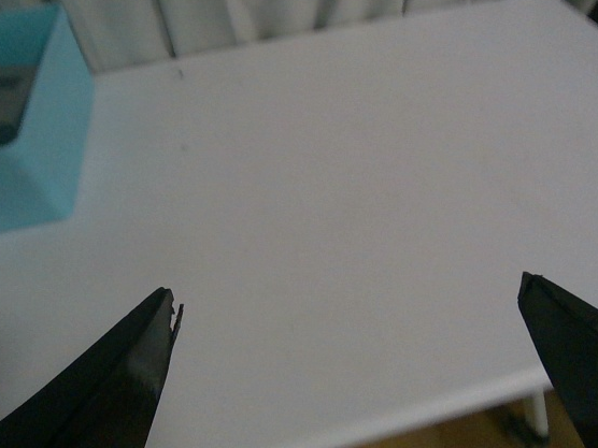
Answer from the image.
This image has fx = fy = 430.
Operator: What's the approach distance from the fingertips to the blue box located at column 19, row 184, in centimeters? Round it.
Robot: Close to 23 cm.
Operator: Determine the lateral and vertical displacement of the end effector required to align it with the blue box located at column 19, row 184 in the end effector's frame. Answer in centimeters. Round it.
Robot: Move the gripper 24 cm left and 10 cm down.
